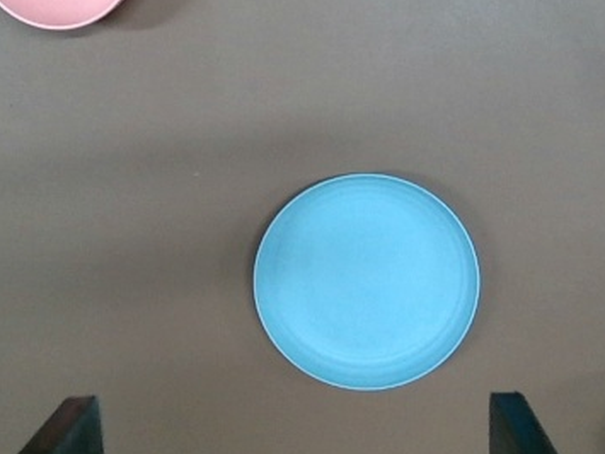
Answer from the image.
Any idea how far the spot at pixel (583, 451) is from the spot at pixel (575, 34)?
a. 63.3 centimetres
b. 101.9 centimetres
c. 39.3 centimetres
c
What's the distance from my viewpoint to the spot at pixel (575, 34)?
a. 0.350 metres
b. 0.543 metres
b
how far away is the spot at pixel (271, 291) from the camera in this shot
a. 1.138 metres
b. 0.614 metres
b
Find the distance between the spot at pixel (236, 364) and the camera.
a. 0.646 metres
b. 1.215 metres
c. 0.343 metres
a
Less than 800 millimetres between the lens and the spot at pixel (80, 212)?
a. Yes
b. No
a
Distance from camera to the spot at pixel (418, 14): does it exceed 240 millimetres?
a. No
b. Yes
b
